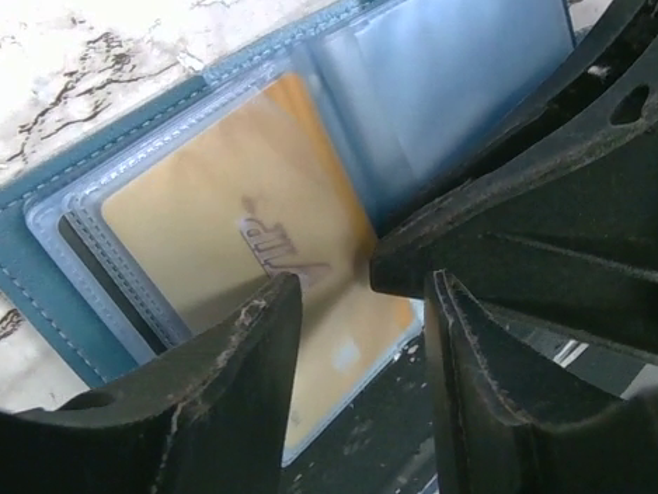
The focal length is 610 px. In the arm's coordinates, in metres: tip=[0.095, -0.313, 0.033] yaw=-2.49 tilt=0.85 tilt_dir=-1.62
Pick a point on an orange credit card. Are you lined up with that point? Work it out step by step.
Orange credit card: pixel (213, 211)
Going straight down, the gripper lands at: (324, 265)
Error right in the image ≈ -0.029 m
Error up in the image ≈ 0.020 m
Image right, in the arm's axes = (cos(yaw), sin(yaw)) = (cos(-2.49), sin(-2.49)) = (-0.795, -0.606)
Image up, in the arm's axes = (-sin(yaw), cos(yaw)) = (0.606, -0.795)
Move = error right × image right + error up × image up = -0.029 × (-0.795, -0.606) + 0.020 × (0.606, -0.795) = (0.035, 0.002) m
New position = tip + move = (0.095, -0.313) + (0.035, 0.002) = (0.130, -0.311) m
Distance to move = √(0.035² + 0.002²) = 0.035 m
Lined up (within 0.02 m)? 0.035 ≥ 0.02, so no
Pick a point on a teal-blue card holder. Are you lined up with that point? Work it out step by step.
Teal-blue card holder: pixel (16, 251)
Going straight down, the gripper lands at: (324, 265)
Error right in the image ≈ -0.070 m
Error up in the image ≈ 0.017 m
Image right, in the arm's axes = (cos(yaw), sin(yaw)) = (cos(-2.49), sin(-2.49)) = (-0.795, -0.606)
Image up, in the arm's axes = (-sin(yaw), cos(yaw)) = (0.606, -0.795)
Move = error right × image right + error up × image up = -0.070 × (-0.795, -0.606) + 0.017 × (0.606, -0.795) = (0.066, 0.029) m
New position = tip + move = (0.095, -0.313) + (0.066, 0.029) = (0.161, -0.284) m
Distance to move = √(0.066² + 0.029²) = 0.072 m
Lined up (within 0.02 m)? 0.072 ≥ 0.02, so no
